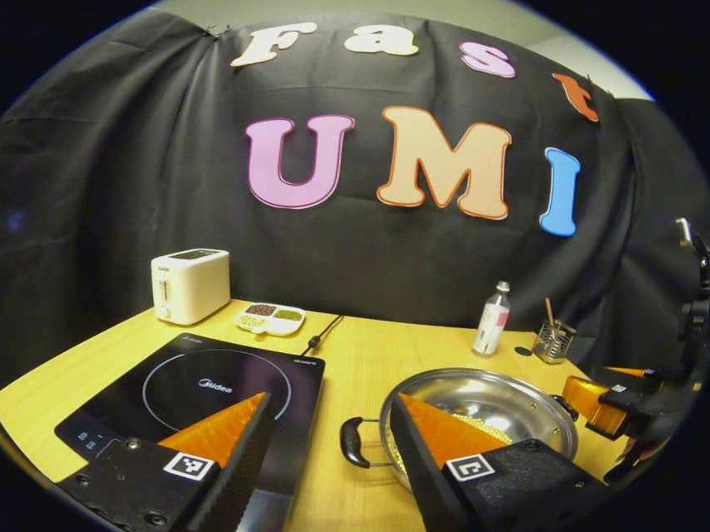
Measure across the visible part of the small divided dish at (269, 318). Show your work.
Real size: about 15.6 cm
Edge pixels: (237, 316), (303, 322)
Size in the image = sqrt((303 - 237)^2 + (322 - 316)^2) = 66 px
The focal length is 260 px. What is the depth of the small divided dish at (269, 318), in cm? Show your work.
Distance = focal length * real size / size in the image = 260 * 15.6 / 66 = 61.5 cm
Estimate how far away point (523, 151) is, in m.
0.458
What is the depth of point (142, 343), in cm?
41.3
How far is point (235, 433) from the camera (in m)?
0.093
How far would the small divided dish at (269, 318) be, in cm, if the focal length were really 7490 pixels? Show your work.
Distance = focal length * real size / size in the image = 7490 * 15.6 / 66 = 1770.4 cm
